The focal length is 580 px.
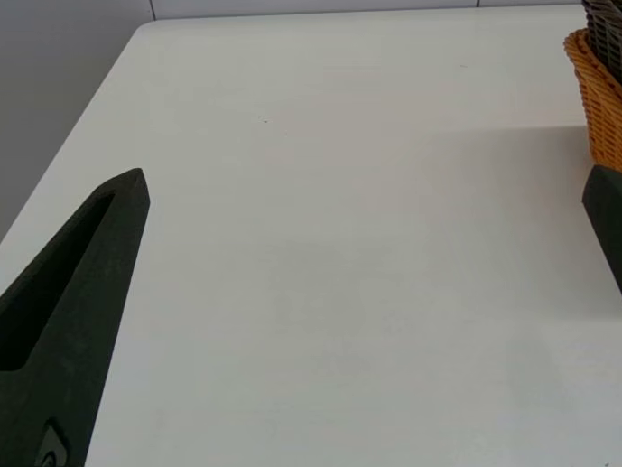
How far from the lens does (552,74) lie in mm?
564

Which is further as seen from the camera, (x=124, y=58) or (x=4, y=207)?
(x=4, y=207)

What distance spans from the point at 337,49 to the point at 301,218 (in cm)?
27.4

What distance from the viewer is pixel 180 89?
569 mm

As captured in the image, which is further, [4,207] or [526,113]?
[4,207]

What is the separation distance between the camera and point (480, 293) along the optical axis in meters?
0.365

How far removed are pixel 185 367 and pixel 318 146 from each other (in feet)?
0.739

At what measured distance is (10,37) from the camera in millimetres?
694

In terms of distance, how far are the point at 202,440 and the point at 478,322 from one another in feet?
0.558

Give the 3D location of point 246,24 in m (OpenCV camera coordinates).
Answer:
(-0.075, -0.244, 0.672)

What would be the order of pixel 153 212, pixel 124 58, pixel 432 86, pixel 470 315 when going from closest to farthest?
pixel 470 315 < pixel 153 212 < pixel 432 86 < pixel 124 58

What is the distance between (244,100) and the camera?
21.52 inches

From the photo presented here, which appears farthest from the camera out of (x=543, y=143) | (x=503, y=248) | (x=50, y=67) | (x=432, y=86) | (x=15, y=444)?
(x=50, y=67)

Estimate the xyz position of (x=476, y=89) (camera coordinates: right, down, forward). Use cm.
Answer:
(15.9, -13.8, 54.9)

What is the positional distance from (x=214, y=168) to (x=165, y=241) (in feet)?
0.282

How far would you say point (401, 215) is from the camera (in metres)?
0.422

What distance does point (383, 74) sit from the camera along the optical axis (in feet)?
1.890

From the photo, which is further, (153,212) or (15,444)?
(153,212)

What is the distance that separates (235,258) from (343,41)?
343 mm

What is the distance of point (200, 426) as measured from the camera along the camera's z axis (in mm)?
308

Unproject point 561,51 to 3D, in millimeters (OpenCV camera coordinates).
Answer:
(265, -193, 599)

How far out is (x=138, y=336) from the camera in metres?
0.353

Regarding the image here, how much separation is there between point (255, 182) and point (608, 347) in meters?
0.269
